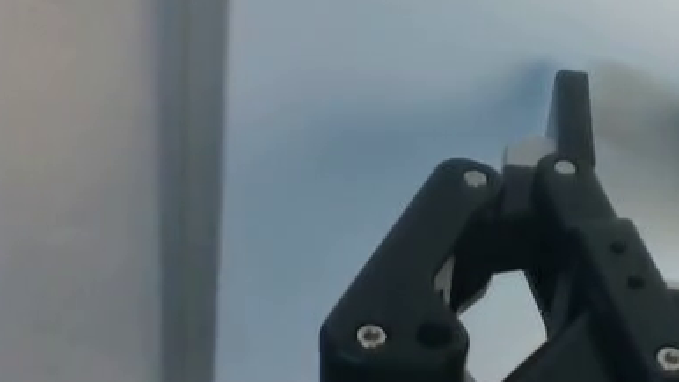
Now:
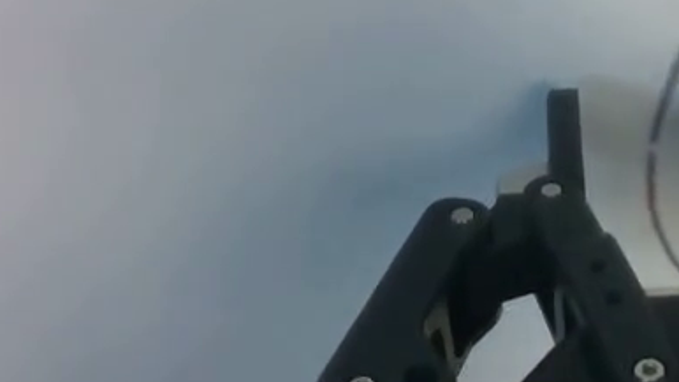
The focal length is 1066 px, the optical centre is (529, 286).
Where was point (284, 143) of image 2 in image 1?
[648, 186]
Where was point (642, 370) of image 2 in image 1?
moved
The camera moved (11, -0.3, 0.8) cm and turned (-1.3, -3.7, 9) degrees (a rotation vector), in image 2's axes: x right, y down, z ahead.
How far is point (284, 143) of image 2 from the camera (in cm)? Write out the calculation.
Same point in image 1: (648, 186)
Lens distortion: small
Without the rotation = (648, 186) rotated by (1.3, 3.7, -9) degrees = (699, 138)
Shift in x = 699 - 284 = 415 px
Pixels from centre = 699 - 529 = 170 px
Depth = (focal length · move right - pixels from centre · move ahead) / shift = (1066 · 11 - 170 · 0.8) / 415 = (11726 - 136) / 415 = 11590 / 415 = 27.9 cm
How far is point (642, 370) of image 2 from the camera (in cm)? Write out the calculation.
Same point in image 1: it moved, so can't triangulate
Depth ≈ 14.1 cm
